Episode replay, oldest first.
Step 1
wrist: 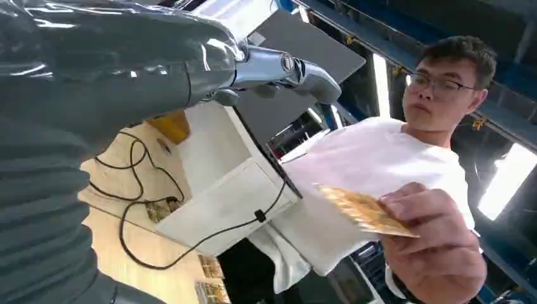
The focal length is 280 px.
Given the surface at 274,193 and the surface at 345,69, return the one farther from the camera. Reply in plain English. Looks like the surface at 274,193.
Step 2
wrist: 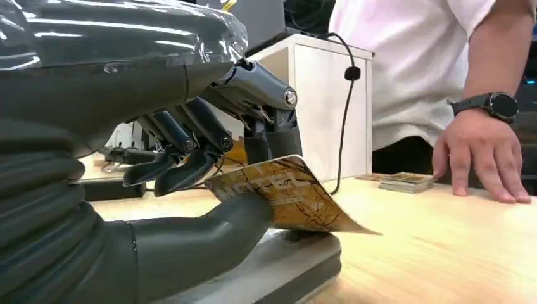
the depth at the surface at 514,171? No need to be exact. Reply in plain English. Somewhere near 353 mm.
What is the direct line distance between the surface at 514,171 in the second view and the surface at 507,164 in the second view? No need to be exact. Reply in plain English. The distance is about 10 mm.
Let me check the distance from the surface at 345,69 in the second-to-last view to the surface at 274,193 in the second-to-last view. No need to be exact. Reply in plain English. About 290 mm.
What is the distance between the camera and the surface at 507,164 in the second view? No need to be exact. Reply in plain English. 356 mm.
